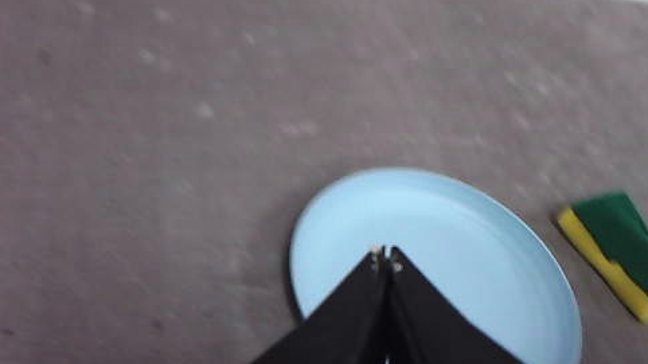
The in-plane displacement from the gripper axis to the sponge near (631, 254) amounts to 18.7 cm right and 17.0 cm down.
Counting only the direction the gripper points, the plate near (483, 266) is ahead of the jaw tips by 27.1 cm.
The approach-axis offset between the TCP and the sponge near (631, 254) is 29.3 cm.
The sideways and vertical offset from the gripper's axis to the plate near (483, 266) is 7.2 cm right and 16.8 cm down.
